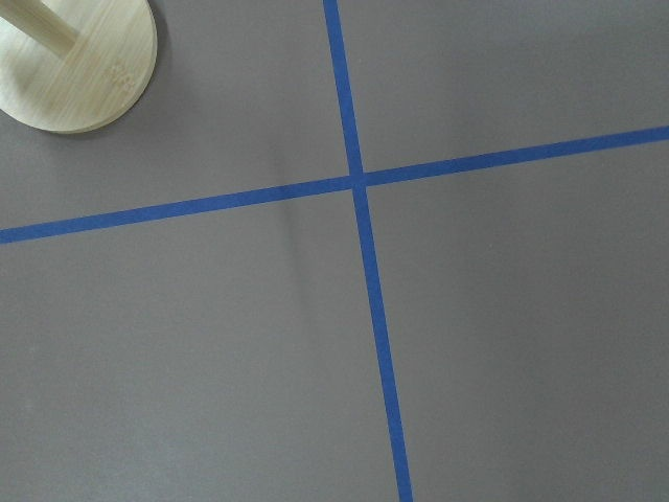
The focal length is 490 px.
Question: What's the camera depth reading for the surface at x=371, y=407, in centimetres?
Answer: In camera coordinates, the surface at x=371, y=407 has a depth of 36.3 centimetres.

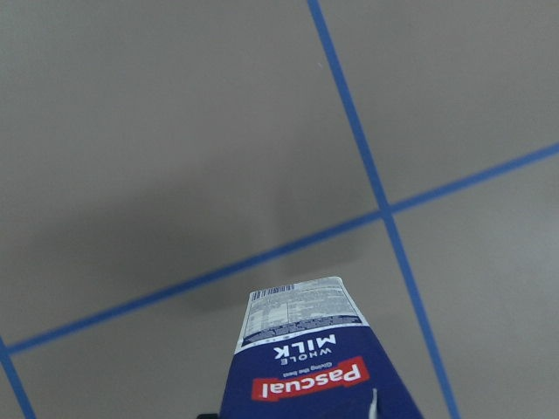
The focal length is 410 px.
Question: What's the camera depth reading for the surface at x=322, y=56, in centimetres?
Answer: In camera coordinates, the surface at x=322, y=56 has a depth of 37.5 centimetres.

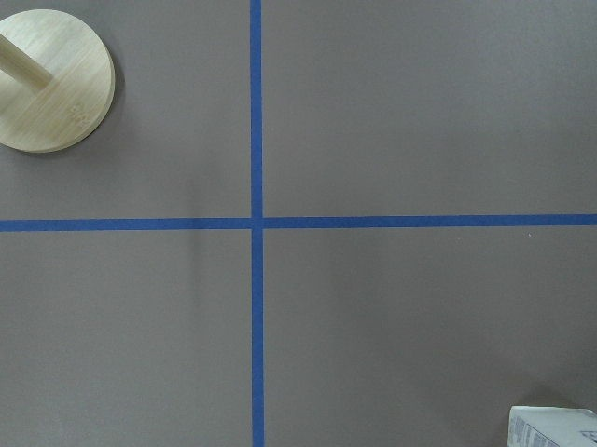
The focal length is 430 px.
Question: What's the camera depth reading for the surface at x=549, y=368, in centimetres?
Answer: In camera coordinates, the surface at x=549, y=368 has a depth of 38.2 centimetres.

